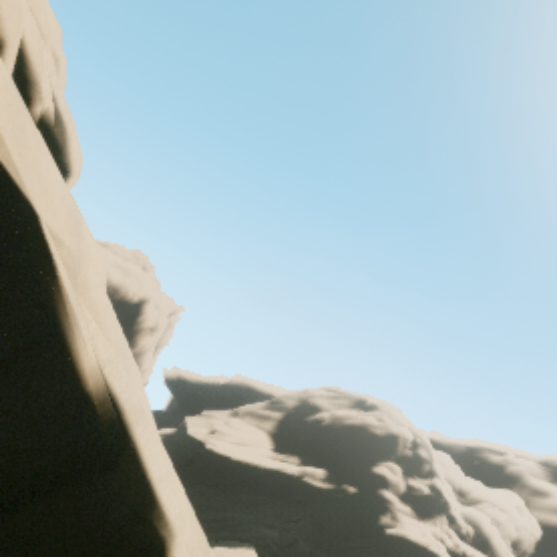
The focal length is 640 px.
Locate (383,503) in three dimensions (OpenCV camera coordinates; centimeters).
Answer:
(891, 1947, 5269)

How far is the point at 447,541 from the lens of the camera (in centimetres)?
5578

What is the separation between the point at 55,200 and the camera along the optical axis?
6131mm

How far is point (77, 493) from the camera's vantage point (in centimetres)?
616

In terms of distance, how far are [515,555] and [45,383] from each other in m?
73.0

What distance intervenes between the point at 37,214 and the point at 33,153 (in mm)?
683

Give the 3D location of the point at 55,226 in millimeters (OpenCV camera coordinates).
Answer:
(-1716, -334, 5829)

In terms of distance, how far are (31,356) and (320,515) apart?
49732 mm

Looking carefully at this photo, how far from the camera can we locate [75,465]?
20.0ft

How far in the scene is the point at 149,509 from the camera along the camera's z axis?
20.7 ft

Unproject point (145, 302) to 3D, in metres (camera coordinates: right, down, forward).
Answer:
(-15.66, 3.85, 85.57)

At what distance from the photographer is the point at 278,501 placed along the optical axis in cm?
5020

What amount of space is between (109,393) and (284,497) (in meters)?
46.3

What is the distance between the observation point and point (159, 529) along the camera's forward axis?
6.32 metres

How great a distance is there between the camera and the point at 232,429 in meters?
51.7

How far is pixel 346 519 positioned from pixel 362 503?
1.92 metres

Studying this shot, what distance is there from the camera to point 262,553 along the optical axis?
5591cm

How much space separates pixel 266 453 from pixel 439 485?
64.2 feet
